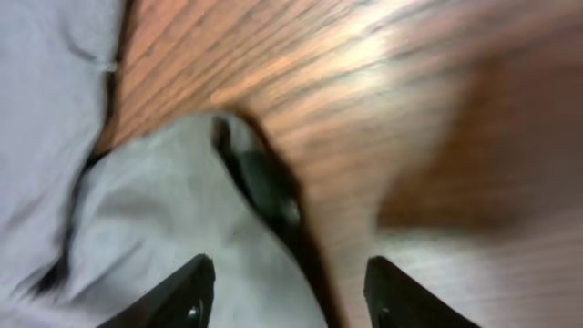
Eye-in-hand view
> In the end effector's frame, what is the left/right and up/down move toward the hem at pixel (x=262, y=187)?
1.1 cm to the left; 1.2 cm up.
> How much left-right adjustment before the fingers are lined up with the grey cloth at pixel (x=156, y=210)?
6.7 cm to the left.
> Could you estimate how far the hem at pixel (x=262, y=187) is from the camera?
~12.0 cm.
> Along the gripper's forward direction, how far do the fingertips have left to the grey cloth at pixel (x=156, y=210)?
~5.3 cm.
